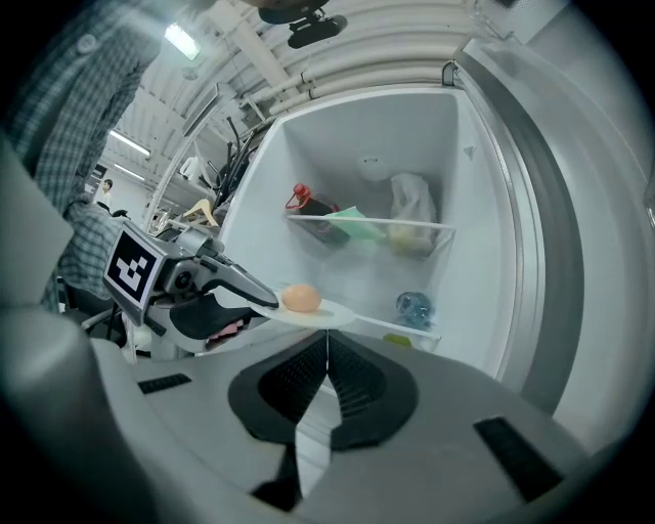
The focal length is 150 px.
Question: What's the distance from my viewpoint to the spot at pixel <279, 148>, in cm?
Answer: 35.4

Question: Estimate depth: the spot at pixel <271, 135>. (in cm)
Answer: 32.6

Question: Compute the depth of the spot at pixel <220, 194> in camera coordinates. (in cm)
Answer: 61.3

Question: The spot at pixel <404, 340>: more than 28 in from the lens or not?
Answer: no

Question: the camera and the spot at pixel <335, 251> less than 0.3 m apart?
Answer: no

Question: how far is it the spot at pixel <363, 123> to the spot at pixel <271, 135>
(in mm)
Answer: 232

